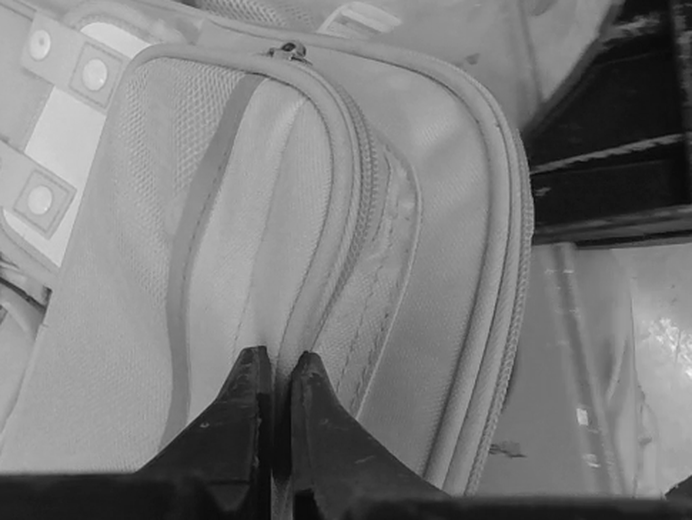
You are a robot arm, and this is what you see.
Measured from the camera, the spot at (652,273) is 34.7 cm away.
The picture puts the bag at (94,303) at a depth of 18.7 cm.
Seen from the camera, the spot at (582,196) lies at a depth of 20.5 cm.
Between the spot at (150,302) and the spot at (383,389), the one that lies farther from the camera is the spot at (150,302).
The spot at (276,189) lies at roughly 15.0 cm from the camera.
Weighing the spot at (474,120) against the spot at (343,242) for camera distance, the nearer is the spot at (343,242).
